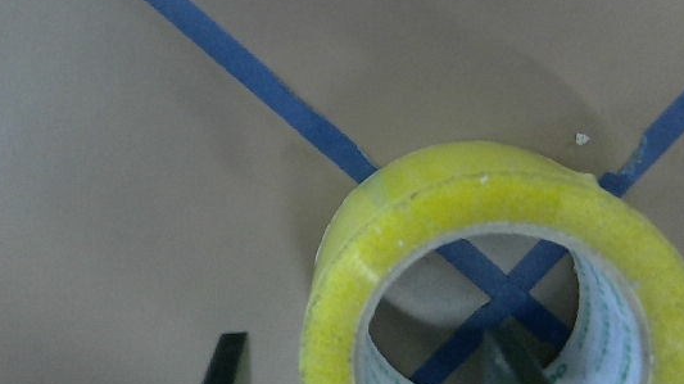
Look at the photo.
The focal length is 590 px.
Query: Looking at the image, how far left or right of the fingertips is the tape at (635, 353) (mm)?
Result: right 77 mm
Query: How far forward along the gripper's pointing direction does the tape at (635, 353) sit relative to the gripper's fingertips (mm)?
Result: 7 mm
